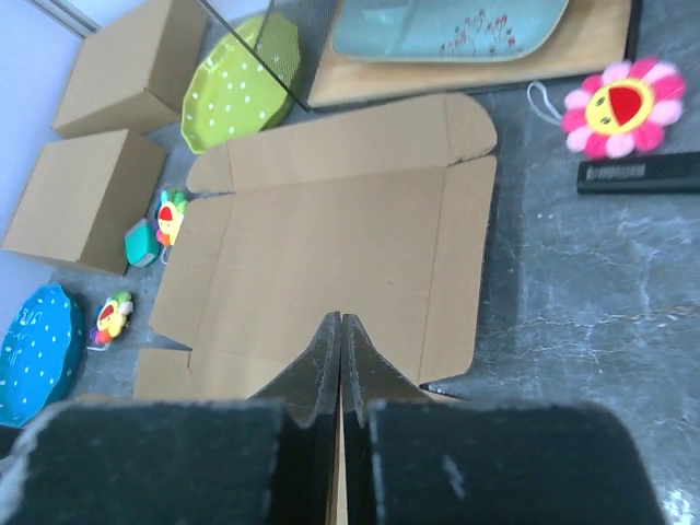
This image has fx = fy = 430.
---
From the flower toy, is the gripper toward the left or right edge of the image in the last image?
Left
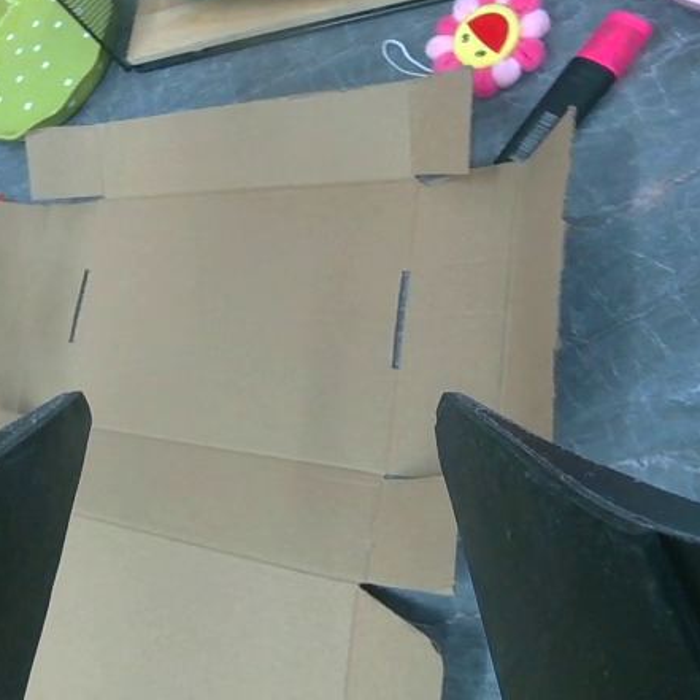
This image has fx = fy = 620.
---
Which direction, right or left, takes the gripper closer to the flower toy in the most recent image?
Right
